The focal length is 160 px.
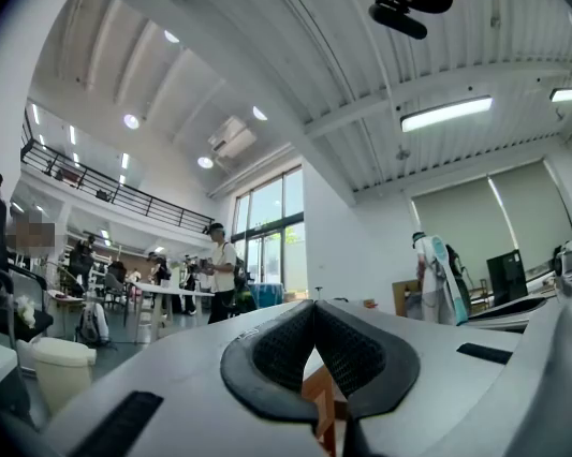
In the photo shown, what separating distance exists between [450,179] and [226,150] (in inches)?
244.99

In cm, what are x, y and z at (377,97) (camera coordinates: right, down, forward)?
(90.4, -137.6, 121.7)

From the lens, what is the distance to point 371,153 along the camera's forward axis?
2.046 meters

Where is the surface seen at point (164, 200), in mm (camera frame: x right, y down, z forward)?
(-4338, -953, 5177)

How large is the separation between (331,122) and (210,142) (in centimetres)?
465.7

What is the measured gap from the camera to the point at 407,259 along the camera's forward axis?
234.0cm

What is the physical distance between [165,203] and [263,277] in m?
4.326

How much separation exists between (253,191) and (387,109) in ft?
17.193

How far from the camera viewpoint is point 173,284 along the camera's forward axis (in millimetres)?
1259

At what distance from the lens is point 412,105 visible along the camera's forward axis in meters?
1.278

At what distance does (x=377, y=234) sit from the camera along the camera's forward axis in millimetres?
2774

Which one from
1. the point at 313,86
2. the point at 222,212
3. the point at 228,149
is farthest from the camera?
the point at 222,212

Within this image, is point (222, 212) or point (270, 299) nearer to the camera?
point (270, 299)

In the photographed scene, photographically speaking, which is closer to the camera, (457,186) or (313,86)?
(313,86)

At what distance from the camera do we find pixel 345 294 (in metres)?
2.885

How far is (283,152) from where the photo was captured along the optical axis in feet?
15.474

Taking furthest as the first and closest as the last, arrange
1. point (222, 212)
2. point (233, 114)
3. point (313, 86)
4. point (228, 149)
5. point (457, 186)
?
1. point (222, 212)
2. point (228, 149)
3. point (233, 114)
4. point (457, 186)
5. point (313, 86)

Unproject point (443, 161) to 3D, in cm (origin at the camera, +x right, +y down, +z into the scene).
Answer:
(284.3, -122.5, 199.2)

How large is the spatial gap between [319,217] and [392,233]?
1632 mm

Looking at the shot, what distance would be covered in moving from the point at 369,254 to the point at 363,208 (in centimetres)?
96.0

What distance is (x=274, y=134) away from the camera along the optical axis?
16.065ft

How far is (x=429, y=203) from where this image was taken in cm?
233.2
